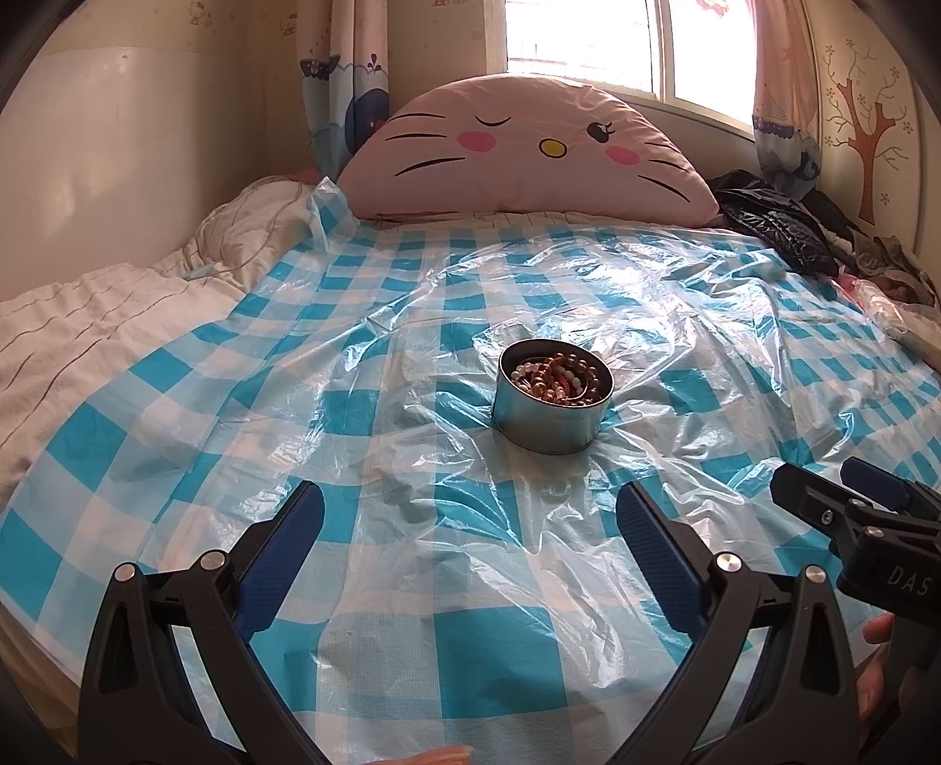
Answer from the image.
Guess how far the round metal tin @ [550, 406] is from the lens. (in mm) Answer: 256
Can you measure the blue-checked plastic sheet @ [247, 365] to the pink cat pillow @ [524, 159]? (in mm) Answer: 814
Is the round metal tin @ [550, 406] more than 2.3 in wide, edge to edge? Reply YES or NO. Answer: YES
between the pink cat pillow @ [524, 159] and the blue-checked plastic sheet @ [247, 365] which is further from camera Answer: pink cat pillow
